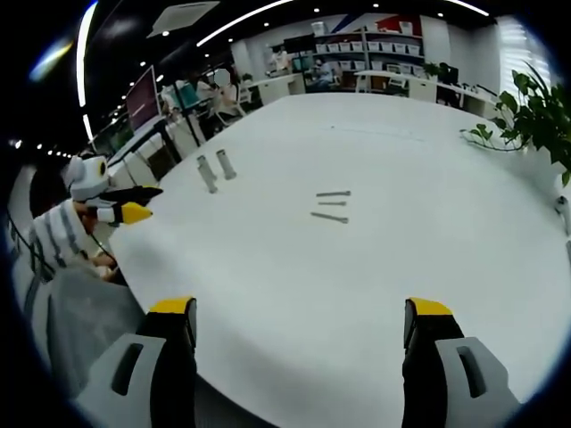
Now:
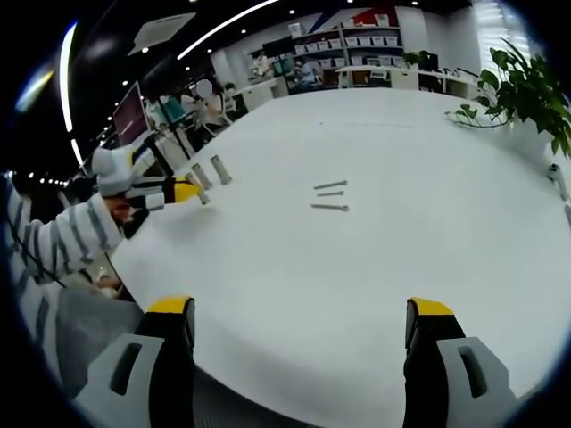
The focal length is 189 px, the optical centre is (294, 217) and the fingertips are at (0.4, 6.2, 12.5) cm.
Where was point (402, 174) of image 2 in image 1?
[408, 189]
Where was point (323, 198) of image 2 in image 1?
[325, 207]
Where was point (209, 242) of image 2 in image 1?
[208, 236]
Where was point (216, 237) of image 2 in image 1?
[215, 232]
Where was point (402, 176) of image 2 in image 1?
[408, 191]
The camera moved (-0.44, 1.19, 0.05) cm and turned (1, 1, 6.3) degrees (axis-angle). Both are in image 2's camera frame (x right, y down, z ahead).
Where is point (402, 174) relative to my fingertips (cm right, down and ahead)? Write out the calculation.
In image 1: (408, 189)
Lens distortion: too large to triangulate
Estimated depth ≈ 26.7 cm
Right of the camera ≈ 17.6 cm
Down from the camera ≈ -7.1 cm
From the fingertips = (right, down, depth) - fingertips = (17.6, -7.1, 26.7) - (0.4, 6.2, 12.5) = (17.2, -13.3, 14.2) cm
Between the fingers? no
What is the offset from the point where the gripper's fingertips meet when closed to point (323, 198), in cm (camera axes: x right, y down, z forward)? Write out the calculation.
In image 1: (325, 207)
Lens distortion: small
Corrected for the turn = (325, 207) rotated by (-1, -1, -6.3) degrees = (321, 207)
Disparity in y = 207 - 198 = 9 px, too small to triangulate
Estimated depth ≈ 27.5 cm
Right of the camera = (x - centre x) * depth / focal length = (323 - 294) * 27.5 / 189 = 4.2 cm
Down from the camera = (y - centre y) * depth / focal length = (198 - 217) * 27.5 / 189 = -2.8 cm
From the fingertips = (right, down, depth) - fingertips = (4.2, -2.8, 27.5) - (0.4, 6.2, 12.5) = (3.8, -9.0, 15.0) cm
Between the fingers? no
